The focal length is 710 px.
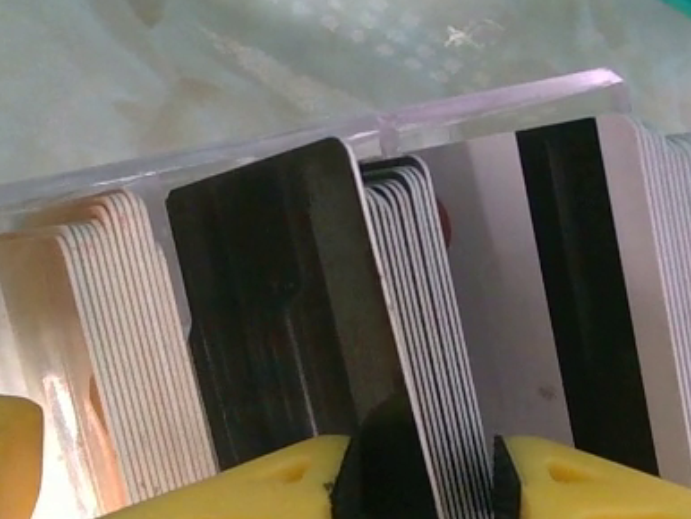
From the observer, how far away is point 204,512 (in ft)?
0.244

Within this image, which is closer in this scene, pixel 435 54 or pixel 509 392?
pixel 509 392

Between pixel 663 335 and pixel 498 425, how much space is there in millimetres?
26

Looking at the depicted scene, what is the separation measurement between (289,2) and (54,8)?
1.81 inches

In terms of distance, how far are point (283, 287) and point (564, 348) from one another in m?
0.038

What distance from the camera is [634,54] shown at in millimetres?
161

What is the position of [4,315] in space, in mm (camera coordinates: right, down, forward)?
(-66, 11, 146)

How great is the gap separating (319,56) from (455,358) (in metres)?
0.086

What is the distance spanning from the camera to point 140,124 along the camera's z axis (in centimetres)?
14.7

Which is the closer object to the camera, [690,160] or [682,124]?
[690,160]

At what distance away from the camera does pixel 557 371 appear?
3.73 inches

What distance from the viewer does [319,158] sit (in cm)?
8.6

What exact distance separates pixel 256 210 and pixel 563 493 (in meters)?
0.050

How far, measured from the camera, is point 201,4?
0.146 metres

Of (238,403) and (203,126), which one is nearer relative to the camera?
(238,403)

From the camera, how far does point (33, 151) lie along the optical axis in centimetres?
14.5

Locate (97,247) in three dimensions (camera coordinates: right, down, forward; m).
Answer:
(-0.032, -0.002, 0.095)

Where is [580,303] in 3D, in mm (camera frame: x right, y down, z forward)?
(31, 6, 91)

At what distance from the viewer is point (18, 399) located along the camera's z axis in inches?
4.27

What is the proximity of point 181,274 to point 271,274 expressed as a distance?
0.57 inches

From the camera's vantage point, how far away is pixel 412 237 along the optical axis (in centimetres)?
8.7
